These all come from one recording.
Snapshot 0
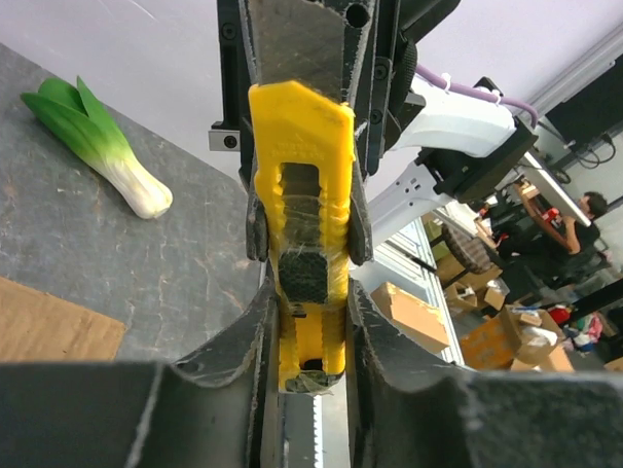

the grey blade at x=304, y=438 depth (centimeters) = 57
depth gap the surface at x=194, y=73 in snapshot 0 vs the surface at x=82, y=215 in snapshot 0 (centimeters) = 17
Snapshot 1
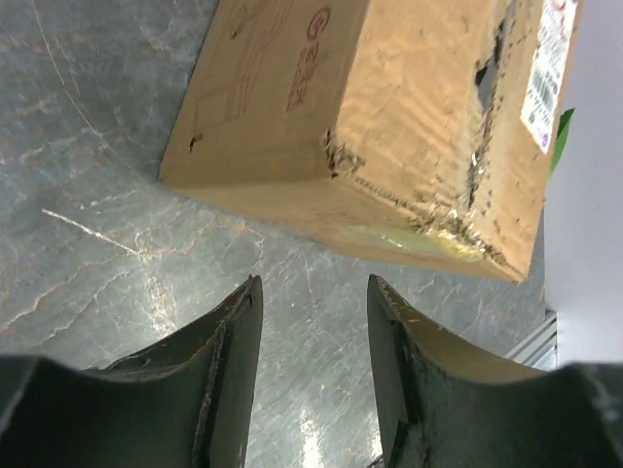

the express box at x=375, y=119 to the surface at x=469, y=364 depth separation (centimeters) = 8
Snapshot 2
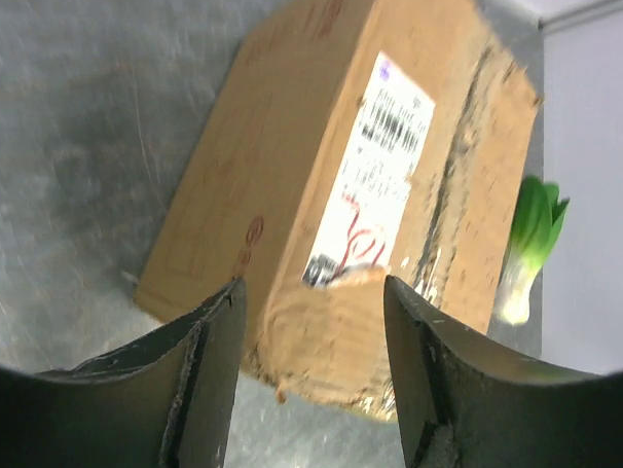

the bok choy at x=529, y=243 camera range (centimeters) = 62
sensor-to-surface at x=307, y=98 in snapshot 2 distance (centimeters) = 21
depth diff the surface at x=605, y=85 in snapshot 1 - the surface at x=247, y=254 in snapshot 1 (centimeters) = 32
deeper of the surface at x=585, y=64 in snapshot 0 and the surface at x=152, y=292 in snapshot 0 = surface at x=585, y=64 in snapshot 0
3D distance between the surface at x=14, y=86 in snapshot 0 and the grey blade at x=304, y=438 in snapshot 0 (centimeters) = 67
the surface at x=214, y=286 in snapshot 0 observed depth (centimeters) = 63
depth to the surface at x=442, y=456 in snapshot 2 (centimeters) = 8
